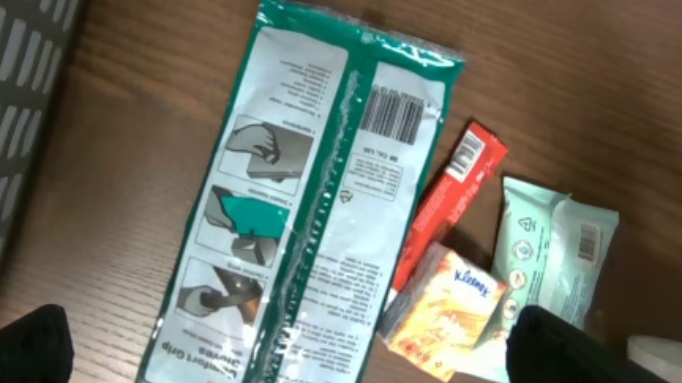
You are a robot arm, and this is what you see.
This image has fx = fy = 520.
<question>Which way should I push the green packet located at (254, 361) to get it closer to the barcode located at (395, 109): right or left, from the camera's view? Answer in JSON.</question>
<answer>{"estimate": "right"}</answer>
<question>If I drag the barcode located at (395, 109) straight toward the green packet located at (254, 361), which way does it move in the image, left or right? Answer in JSON.</question>
<answer>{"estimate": "left"}</answer>
<question>If you convert top-origin pixel y to y-up coordinates using y' = height - y, which has the smaller y', the green packet located at (254, 361) or the barcode located at (395, 109)? Answer in JSON.</question>
<answer>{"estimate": "the green packet"}</answer>
